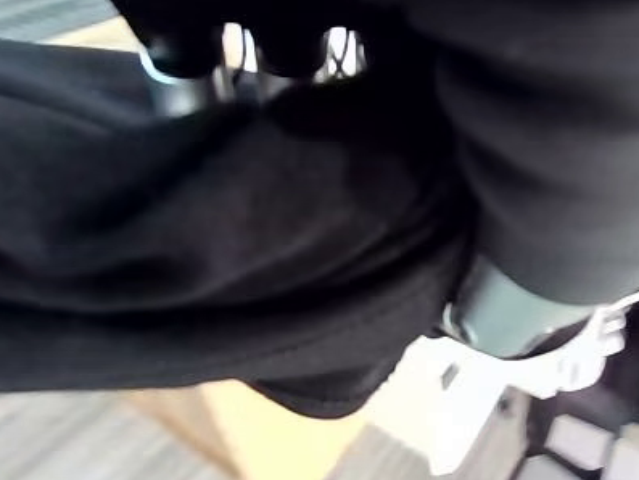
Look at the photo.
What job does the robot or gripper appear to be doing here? It seems to be handling a piece of dark cloth or clothing.
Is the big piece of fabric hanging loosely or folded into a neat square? Hanging loosely
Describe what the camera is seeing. Dark fabric fills most of the view, draped across the frame very close to the camera. Parts of a pale grey-green and white device show around it on the right. Behind are a blurry light wooden surface and some grey areas, with pale blocky shapes in the lower right corner.
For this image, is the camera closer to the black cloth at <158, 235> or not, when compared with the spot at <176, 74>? Yes.
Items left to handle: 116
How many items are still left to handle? There are 116 items left to handle.
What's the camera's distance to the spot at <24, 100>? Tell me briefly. Around 0.089 meters.
